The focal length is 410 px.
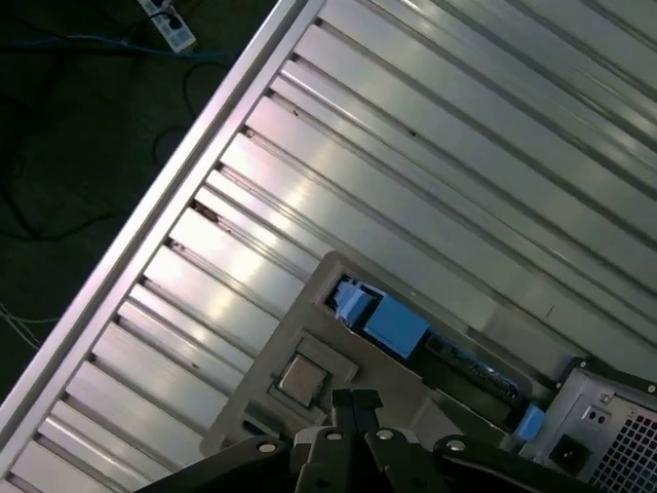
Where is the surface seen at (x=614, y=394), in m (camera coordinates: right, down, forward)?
(0.228, 0.114, 0.318)

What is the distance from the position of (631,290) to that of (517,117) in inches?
7.43

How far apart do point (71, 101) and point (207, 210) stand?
1103mm

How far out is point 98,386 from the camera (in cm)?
35.0

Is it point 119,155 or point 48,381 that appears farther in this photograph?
point 119,155

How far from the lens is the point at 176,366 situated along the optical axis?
1.158 feet

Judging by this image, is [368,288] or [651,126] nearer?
[368,288]

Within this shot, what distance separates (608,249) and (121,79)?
4.204ft

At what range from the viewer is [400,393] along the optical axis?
0.349m

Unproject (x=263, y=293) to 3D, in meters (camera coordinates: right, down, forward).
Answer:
(-0.055, 0.037, 0.358)

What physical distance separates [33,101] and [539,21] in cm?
132.8

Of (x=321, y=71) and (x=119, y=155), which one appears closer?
(x=321, y=71)

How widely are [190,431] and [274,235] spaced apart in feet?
0.608

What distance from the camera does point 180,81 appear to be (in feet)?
3.901

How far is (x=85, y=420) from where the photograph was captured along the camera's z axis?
0.349 meters

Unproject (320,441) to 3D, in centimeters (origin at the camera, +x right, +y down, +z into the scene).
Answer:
(-0.1, 5.2, 11.1)

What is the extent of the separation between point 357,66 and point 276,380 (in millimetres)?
286

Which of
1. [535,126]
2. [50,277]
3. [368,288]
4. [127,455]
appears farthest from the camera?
[50,277]

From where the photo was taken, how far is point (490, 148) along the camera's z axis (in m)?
0.369

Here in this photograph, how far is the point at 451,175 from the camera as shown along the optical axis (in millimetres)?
368

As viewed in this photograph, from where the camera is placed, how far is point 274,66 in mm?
364

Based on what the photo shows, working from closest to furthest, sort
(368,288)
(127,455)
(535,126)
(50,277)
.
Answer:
1. (368,288)
2. (127,455)
3. (535,126)
4. (50,277)

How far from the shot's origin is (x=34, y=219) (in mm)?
1160
